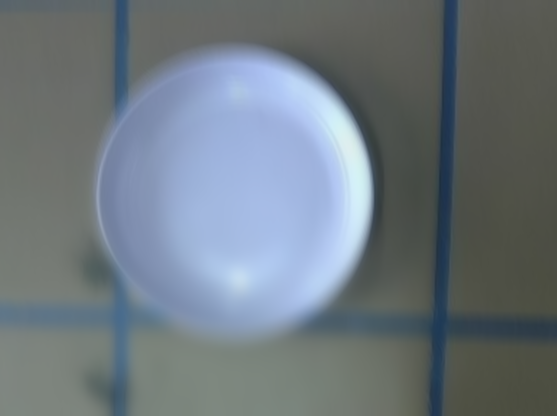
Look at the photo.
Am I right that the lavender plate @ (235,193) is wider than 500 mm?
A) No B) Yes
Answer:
A
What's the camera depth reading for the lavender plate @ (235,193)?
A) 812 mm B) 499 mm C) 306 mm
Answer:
B
